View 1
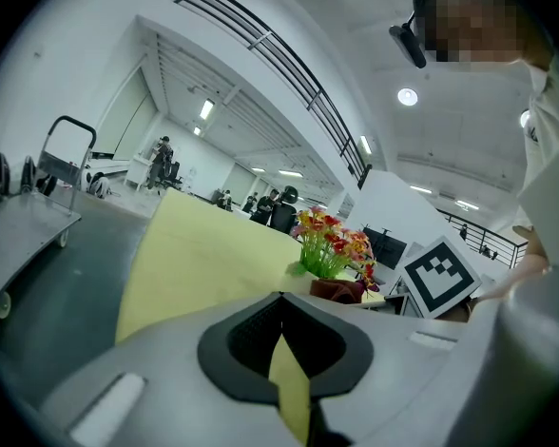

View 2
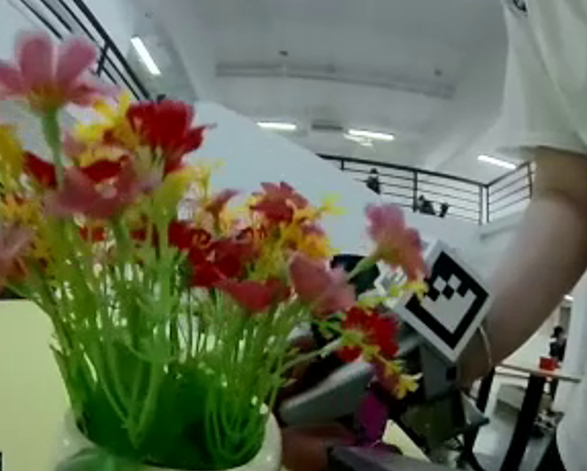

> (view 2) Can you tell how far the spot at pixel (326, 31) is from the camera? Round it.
559 cm
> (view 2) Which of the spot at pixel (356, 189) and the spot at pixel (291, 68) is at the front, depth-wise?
the spot at pixel (356, 189)
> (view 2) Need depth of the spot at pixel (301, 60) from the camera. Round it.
638 cm
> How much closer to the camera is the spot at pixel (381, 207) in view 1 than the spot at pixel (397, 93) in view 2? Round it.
346 cm
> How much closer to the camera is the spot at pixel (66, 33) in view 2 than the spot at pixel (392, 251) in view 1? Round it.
57 cm
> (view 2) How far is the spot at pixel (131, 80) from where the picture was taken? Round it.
376 cm
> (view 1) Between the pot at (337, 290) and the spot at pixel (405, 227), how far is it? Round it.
427 cm
